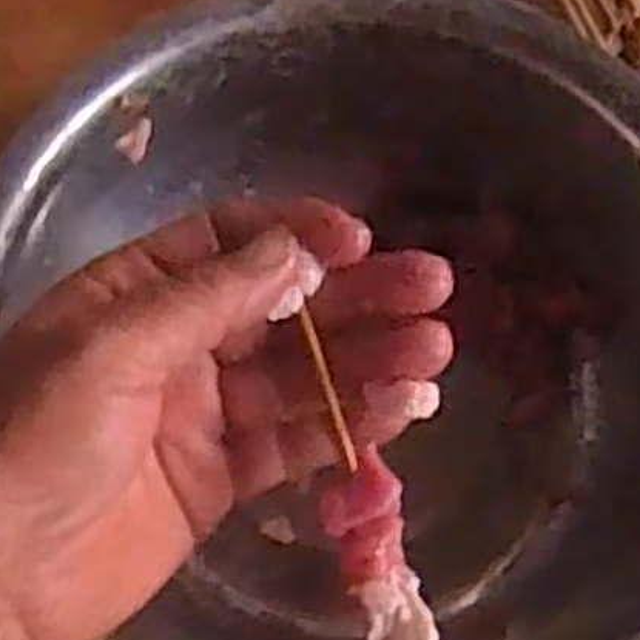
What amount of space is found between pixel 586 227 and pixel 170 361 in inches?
6.88

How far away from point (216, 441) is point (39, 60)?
161 mm

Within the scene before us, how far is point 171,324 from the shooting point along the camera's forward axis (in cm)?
27.4

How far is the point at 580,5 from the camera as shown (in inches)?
14.82

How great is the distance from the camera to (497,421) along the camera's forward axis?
1.328 feet

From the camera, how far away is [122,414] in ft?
0.891

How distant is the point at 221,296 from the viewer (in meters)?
0.279

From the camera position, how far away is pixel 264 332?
308mm

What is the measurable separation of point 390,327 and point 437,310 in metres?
0.012

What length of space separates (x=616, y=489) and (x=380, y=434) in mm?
111

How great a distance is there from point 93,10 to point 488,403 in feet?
0.610

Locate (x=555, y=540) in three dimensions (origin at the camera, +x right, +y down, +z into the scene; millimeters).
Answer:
(77, 72, 382)

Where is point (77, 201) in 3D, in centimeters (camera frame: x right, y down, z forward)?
(-7.6, -3.7, 37.9)

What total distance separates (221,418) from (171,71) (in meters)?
0.108

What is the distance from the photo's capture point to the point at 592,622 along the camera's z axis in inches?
13.91

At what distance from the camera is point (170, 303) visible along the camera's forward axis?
27.7cm

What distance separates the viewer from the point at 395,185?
0.410 m

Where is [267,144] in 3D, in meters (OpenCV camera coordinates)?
(-0.017, -0.058, 0.405)
